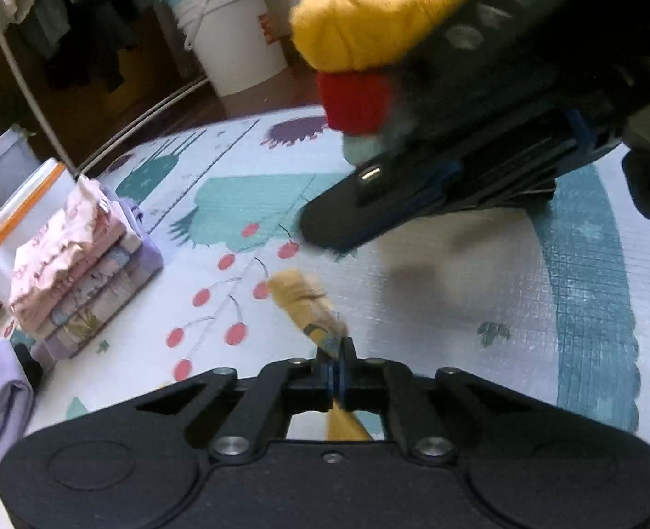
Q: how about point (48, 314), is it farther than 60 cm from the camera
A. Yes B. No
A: B
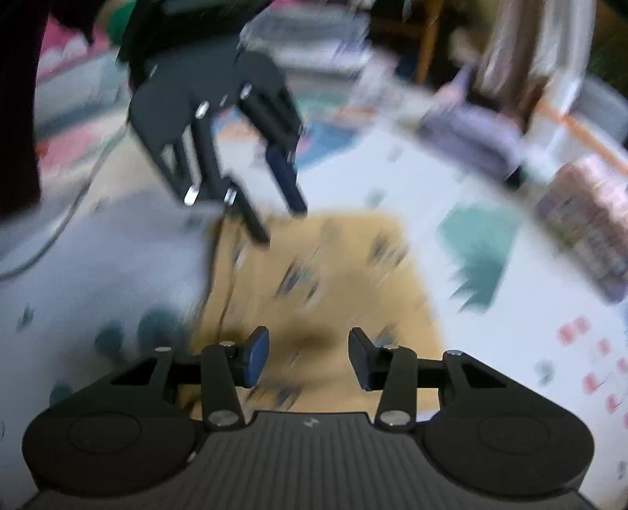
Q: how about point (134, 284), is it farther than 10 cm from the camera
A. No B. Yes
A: B
